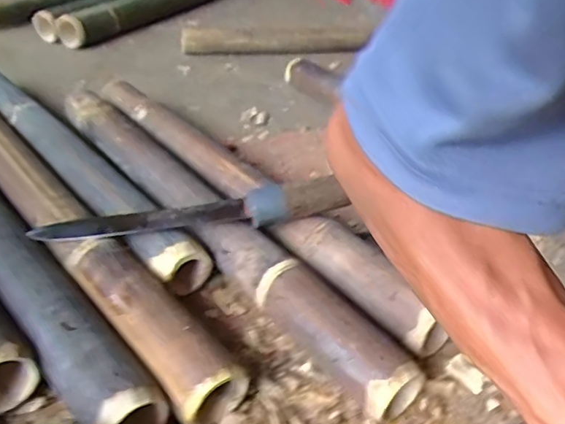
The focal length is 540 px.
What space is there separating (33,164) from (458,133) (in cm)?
56.9

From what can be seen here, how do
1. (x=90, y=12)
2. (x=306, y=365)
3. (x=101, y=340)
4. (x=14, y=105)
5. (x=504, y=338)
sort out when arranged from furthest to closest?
(x=90, y=12) > (x=14, y=105) > (x=306, y=365) > (x=101, y=340) > (x=504, y=338)

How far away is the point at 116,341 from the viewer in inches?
17.26

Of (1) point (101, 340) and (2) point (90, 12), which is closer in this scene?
(1) point (101, 340)

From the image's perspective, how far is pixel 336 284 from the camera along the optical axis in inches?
20.25

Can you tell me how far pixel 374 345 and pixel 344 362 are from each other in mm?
28

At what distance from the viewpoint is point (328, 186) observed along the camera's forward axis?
55.4 centimetres

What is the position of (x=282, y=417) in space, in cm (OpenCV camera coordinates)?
(0.0, 16.8, 43.8)

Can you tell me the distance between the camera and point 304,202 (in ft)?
1.803

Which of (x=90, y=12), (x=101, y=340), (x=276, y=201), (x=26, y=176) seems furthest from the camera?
(x=90, y=12)

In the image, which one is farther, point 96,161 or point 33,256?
point 96,161

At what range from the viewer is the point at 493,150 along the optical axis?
0.236m

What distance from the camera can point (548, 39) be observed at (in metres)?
0.196

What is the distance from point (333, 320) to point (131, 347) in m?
0.169

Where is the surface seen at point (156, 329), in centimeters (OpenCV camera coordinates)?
(-10.4, 9.7, 44.5)

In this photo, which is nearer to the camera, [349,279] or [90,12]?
[349,279]

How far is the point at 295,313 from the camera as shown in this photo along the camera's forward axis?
0.475 m

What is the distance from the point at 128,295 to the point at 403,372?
0.781 ft

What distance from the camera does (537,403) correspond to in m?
0.222

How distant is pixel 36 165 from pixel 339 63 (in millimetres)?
652

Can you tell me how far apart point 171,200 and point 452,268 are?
431mm

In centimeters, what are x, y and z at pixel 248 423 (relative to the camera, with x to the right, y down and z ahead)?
(-2.7, 17.0, 42.9)

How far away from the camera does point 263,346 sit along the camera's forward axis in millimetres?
505
